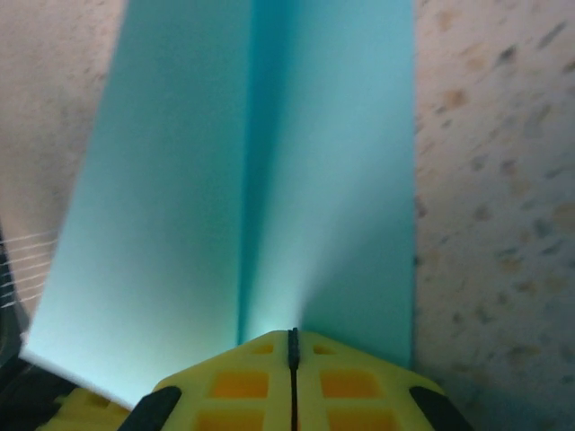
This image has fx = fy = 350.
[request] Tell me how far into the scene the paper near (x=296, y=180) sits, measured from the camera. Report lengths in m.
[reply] about 0.085 m
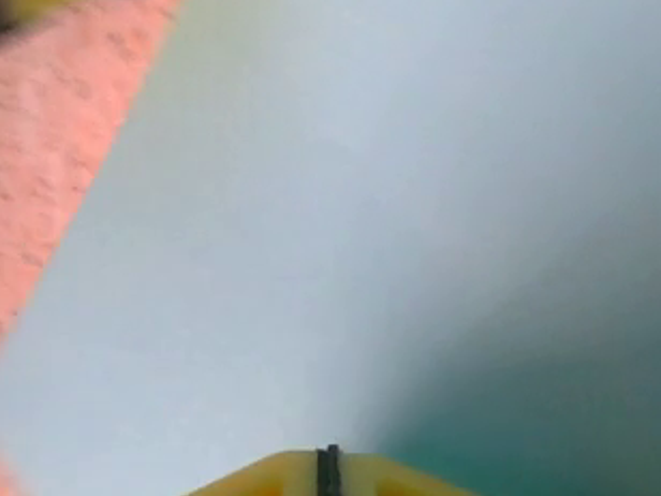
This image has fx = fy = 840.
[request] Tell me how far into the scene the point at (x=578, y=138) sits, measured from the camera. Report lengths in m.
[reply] about 0.078 m
